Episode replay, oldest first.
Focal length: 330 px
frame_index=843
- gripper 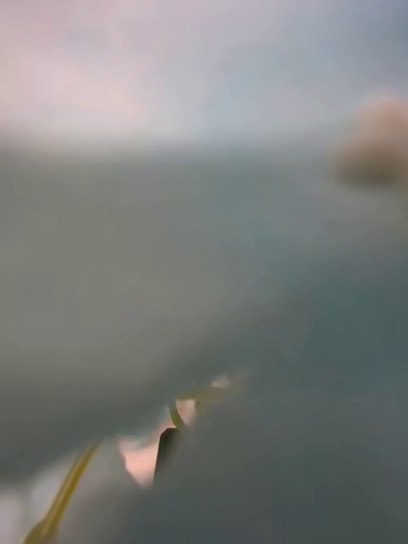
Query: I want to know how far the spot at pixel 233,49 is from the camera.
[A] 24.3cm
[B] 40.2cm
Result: B
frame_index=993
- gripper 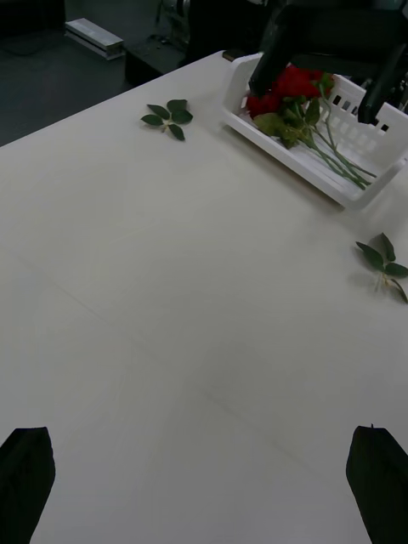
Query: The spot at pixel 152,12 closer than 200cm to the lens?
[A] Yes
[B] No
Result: B
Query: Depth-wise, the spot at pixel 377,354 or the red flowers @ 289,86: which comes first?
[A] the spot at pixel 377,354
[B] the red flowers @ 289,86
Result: A
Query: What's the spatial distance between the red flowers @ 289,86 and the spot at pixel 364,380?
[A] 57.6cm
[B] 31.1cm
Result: A
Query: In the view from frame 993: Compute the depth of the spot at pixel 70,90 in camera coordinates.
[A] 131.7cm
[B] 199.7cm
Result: B
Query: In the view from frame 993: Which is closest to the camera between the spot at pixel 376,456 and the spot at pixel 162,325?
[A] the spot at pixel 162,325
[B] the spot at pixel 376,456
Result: B
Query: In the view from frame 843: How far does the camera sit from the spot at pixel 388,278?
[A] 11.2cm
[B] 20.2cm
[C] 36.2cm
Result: C
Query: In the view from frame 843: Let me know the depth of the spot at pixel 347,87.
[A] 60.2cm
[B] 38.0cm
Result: B
